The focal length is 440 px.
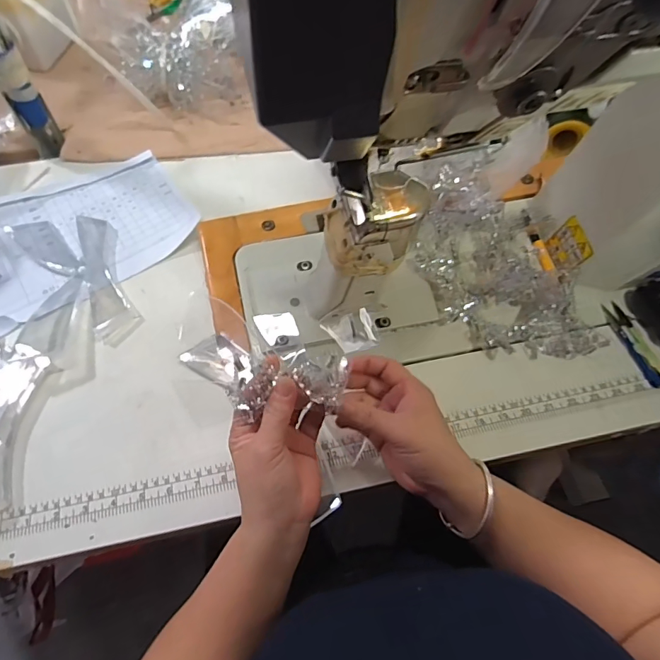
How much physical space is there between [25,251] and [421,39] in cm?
53.4

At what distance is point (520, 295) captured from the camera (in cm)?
51.8

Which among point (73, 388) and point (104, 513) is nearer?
point (104, 513)

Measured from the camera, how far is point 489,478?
355 millimetres

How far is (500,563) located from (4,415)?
0.464m

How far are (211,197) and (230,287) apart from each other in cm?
16.1

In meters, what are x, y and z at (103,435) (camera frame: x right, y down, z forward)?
(-0.225, 0.104, 0.420)

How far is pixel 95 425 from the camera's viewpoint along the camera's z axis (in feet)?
1.395

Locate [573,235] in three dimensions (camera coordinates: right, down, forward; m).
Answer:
(0.261, -0.102, 0.505)

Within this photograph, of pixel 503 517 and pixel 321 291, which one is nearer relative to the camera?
pixel 503 517

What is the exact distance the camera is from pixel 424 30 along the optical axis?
7.00 inches

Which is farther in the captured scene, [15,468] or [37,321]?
[37,321]

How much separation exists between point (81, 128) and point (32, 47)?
0.180 metres

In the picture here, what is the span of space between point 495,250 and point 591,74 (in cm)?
30.6

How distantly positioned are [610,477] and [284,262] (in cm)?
111.3

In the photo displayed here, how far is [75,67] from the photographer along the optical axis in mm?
714

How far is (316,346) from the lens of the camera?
487 millimetres

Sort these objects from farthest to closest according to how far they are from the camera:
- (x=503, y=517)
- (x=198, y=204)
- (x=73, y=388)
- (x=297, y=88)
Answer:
(x=198, y=204) → (x=73, y=388) → (x=503, y=517) → (x=297, y=88)

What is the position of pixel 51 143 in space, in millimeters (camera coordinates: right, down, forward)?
(-401, -268, 605)

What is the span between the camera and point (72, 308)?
474 mm

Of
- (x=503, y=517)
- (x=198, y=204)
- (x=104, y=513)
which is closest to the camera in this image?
(x=503, y=517)

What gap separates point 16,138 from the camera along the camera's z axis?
625 millimetres

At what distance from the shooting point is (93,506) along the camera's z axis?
1.278 ft
